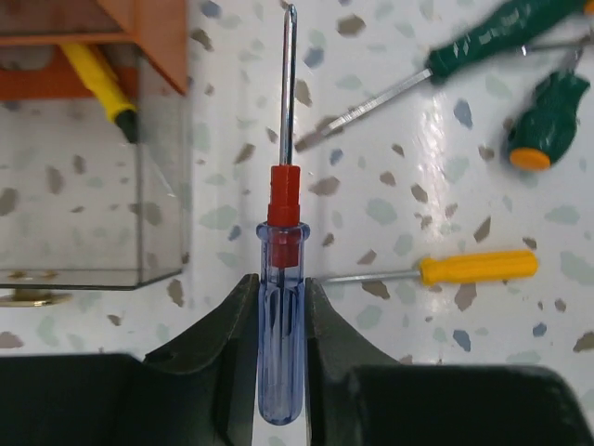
How far does the spot at pixel (x=250, y=89) lie from the point of view of this shot? In centimeters, please.

around 24.8 centimetres

the depth at the spot at pixel (x=208, y=137)? In centimeters, please.

around 24.8 centimetres

I'd like the distance from the camera to the spot at pixel (x=64, y=291). In centimeters, please.

around 24.5 centimetres

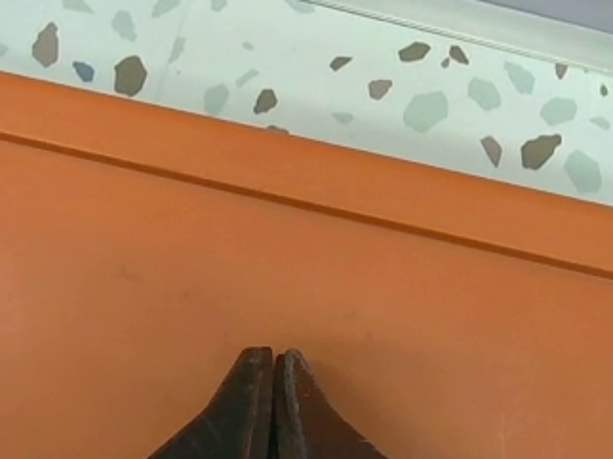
How far does the spot at pixel (x=499, y=261) lie from the point of view of this shot? In centimeters, please.

around 15.5 centimetres

the depth at the spot at pixel (x=438, y=124)? In centimeters, please.

around 32.1 centimetres

I'd like the distance from the camera to the spot at pixel (x=598, y=128). In centimeters, please.

around 32.1 centimetres

